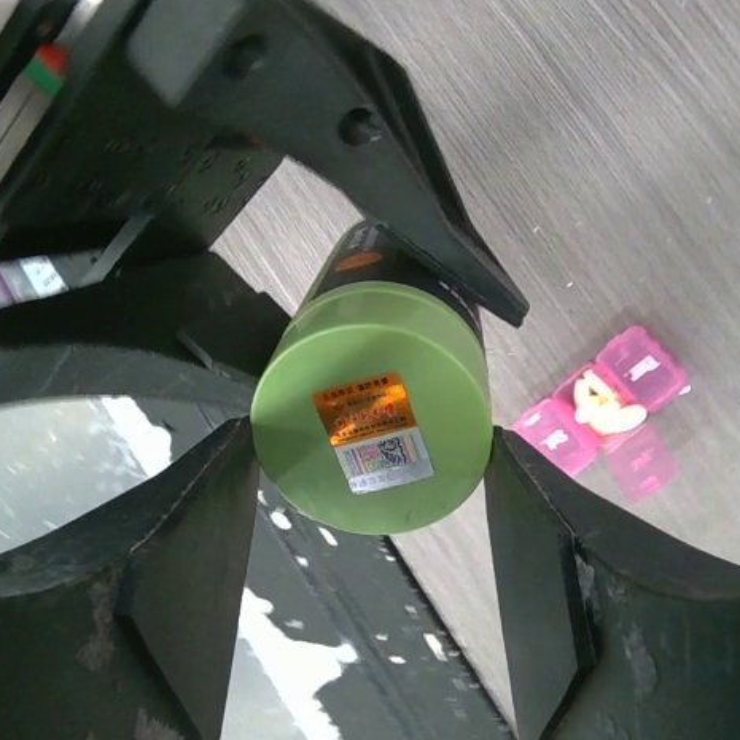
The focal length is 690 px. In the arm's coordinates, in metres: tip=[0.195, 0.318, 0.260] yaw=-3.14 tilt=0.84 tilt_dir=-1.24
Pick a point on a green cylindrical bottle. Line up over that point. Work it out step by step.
Green cylindrical bottle: at (371, 401)
Where the gripper would land: (368, 438)
Error right in the picture: about 0.005 m
Error up in the picture: about 0.010 m
Picture right, in the arm's axes = (cos(yaw), sin(yaw)) = (cos(-3.14), sin(-3.14)) = (-1.000, -0.002)
Picture up, in the arm's axes = (-sin(yaw), cos(yaw)) = (0.002, -1.000)
Move = error right * picture right + error up * picture up = 0.005 * (-1.000, -0.002) + 0.010 * (0.002, -1.000) = (-0.005, -0.010) m
Goal = tip + move = (0.195, 0.318) + (-0.005, -0.010) = (0.190, 0.308) m
Length of the move = sqrt((-0.005)^2 + (-0.010)^2) = 0.011 m
Lined up already (within 0.02 m)? 0.011 < 0.02, so yes
